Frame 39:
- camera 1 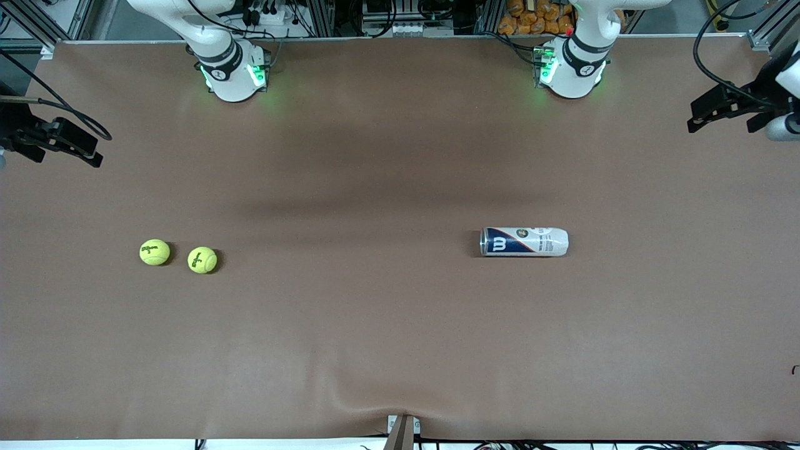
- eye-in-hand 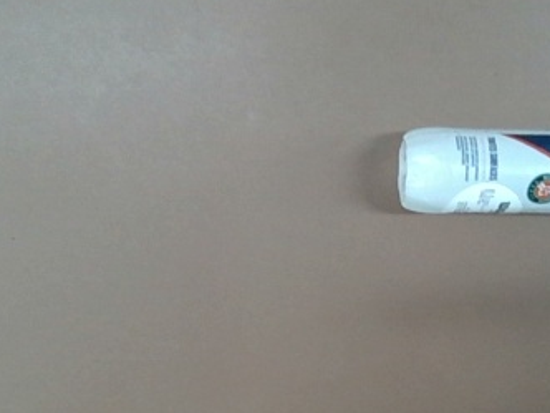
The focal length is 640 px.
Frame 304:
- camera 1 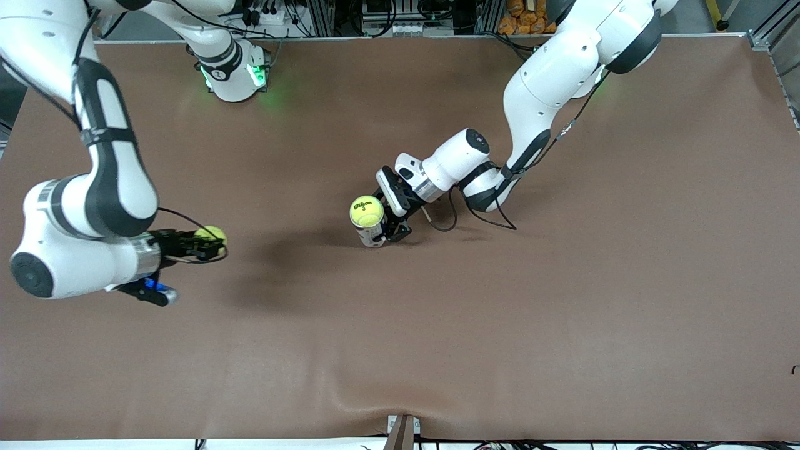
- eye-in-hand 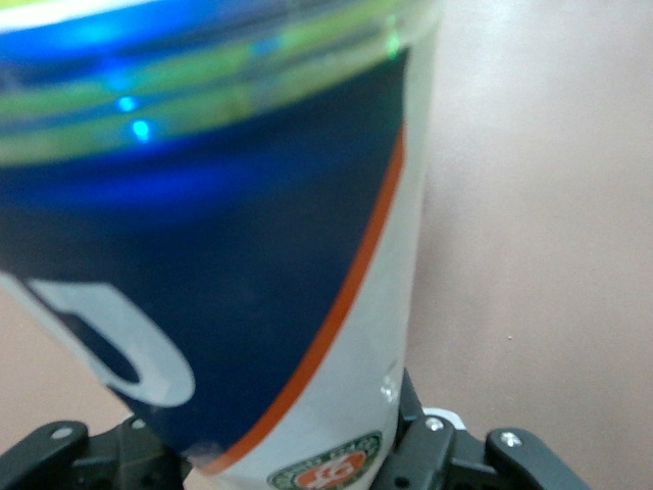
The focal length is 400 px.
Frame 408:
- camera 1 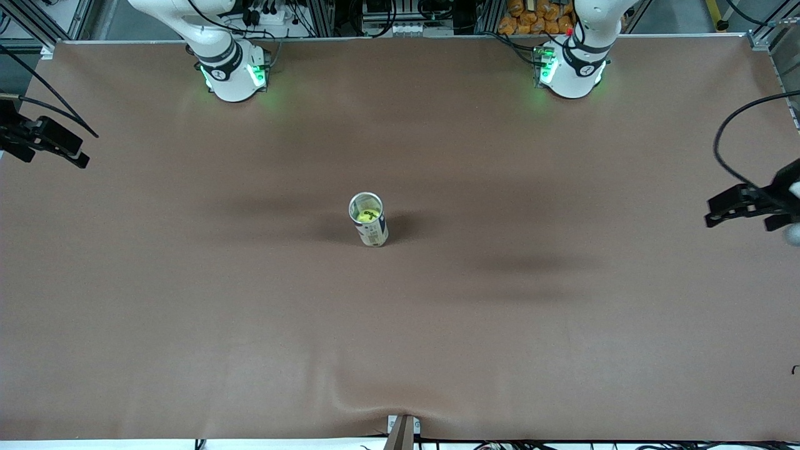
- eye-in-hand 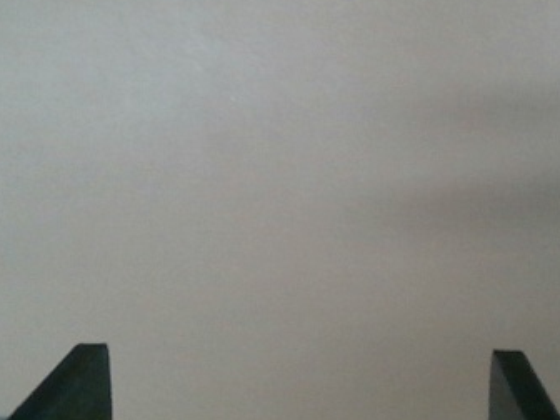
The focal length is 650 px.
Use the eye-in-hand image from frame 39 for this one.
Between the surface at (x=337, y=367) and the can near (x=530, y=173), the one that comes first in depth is the can near (x=530, y=173).
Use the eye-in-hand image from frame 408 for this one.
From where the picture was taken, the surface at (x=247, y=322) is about 61.4 cm away.
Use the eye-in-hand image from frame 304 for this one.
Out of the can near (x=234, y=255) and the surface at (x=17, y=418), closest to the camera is the can near (x=234, y=255).
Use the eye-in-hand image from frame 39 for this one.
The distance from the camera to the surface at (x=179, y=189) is 63.1 cm.
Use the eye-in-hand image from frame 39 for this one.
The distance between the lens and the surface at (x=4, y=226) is 64.9 cm.
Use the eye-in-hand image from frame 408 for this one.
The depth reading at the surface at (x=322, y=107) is 56.7 cm.
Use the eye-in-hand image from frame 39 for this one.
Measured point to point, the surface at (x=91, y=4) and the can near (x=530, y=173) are 41.8 cm apart.
